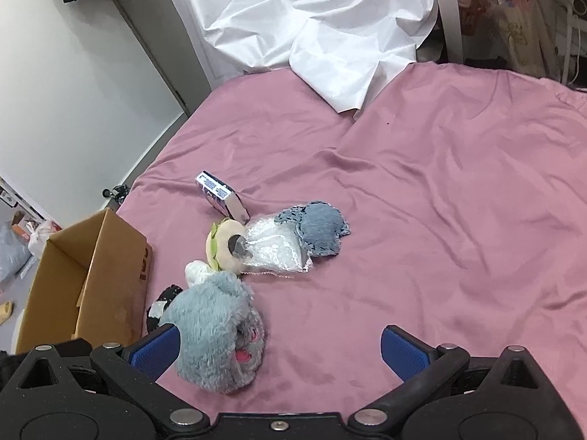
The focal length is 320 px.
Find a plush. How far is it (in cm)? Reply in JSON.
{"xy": [218, 322], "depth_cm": 22.9}
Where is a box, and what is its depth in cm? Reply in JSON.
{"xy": [89, 285], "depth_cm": 28.0}
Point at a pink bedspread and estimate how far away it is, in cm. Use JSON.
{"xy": [468, 183], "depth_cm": 27.2}
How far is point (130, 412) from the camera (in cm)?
5.4
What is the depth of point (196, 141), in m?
0.511
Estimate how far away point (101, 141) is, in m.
1.234
